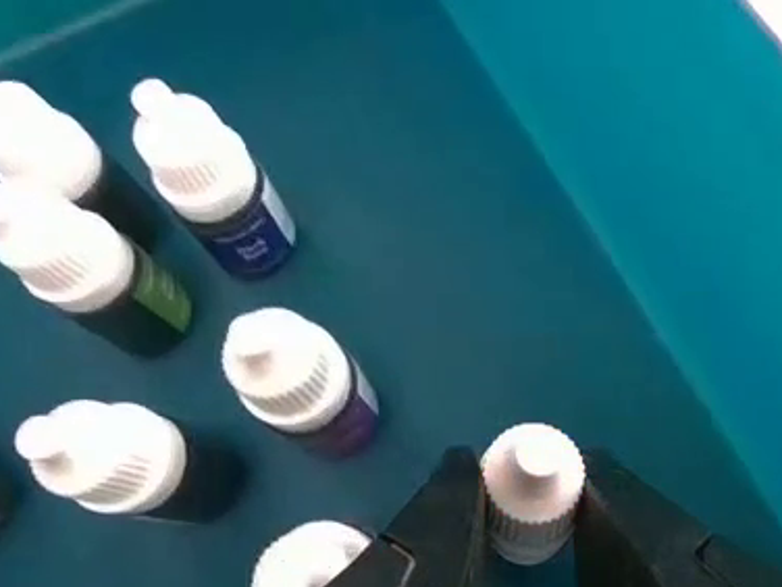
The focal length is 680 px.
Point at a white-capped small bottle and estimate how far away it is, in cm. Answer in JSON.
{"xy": [296, 377], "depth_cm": 10.2}
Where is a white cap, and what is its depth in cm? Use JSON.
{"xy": [531, 458], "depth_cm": 9.4}
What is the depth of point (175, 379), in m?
0.14
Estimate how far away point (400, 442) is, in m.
0.14
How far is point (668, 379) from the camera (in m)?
0.14
